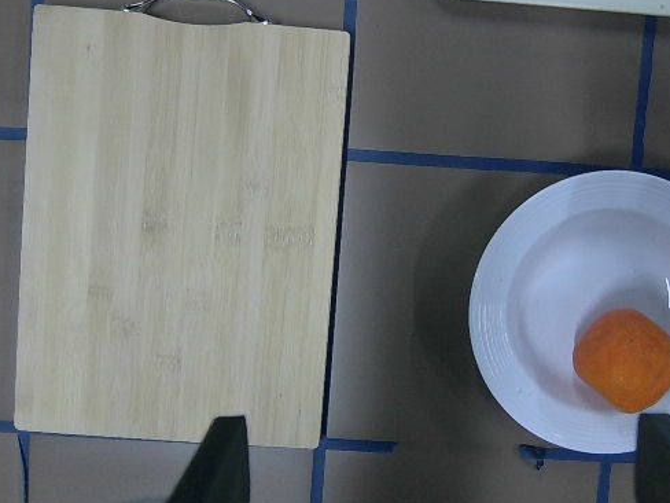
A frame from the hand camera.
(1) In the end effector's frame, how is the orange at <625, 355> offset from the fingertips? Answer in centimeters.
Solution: Right 15.8 cm, down 8.6 cm and forward 29.5 cm
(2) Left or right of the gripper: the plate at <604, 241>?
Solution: Right
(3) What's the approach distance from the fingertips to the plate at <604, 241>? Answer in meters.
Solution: 0.357 m
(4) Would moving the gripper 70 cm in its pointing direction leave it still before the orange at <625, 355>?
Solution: Nope
